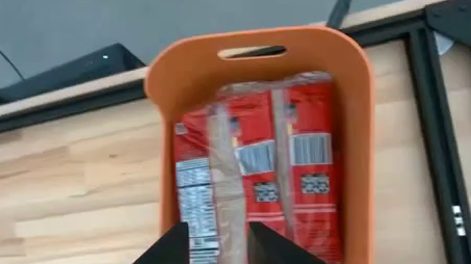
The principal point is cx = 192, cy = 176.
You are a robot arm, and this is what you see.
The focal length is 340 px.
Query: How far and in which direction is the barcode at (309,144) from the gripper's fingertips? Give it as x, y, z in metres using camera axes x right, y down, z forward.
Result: [0.096, -0.048, 0.191]
